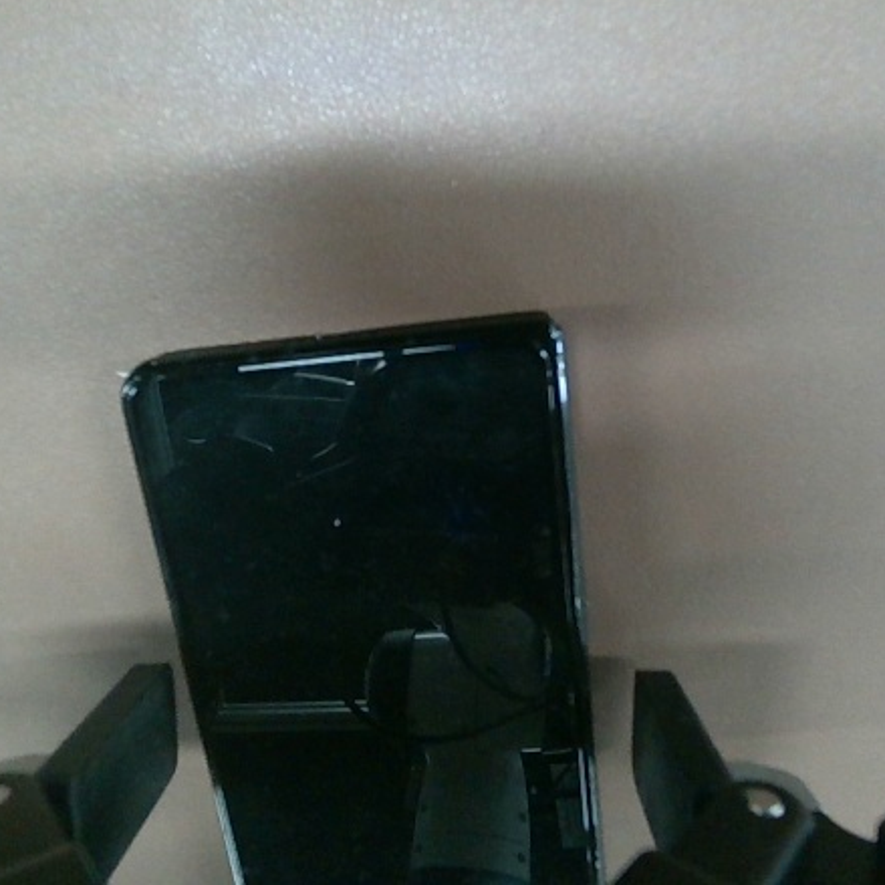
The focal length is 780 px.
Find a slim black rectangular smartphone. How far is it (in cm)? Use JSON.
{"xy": [361, 492], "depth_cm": 12.6}
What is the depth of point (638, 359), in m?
0.13
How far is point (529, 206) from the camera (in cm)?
12.4
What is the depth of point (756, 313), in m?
0.13
